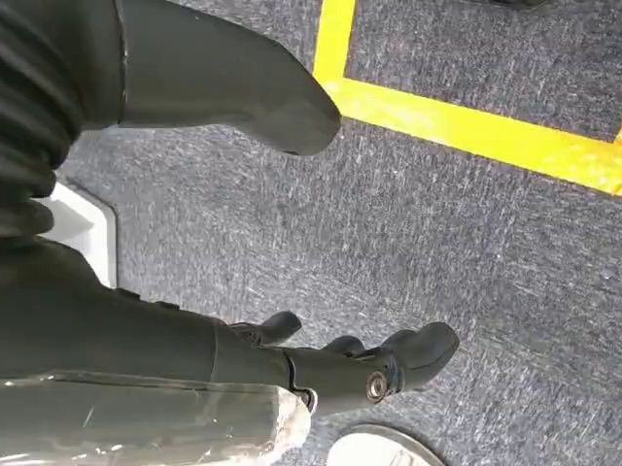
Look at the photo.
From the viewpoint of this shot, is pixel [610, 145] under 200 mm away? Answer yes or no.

no

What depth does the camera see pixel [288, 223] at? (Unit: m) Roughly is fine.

0.83 m

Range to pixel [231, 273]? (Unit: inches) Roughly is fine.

38 in

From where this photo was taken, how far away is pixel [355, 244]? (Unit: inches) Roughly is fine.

30 in

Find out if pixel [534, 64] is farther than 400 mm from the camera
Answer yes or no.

yes

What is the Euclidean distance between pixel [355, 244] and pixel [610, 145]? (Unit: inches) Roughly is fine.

16 in

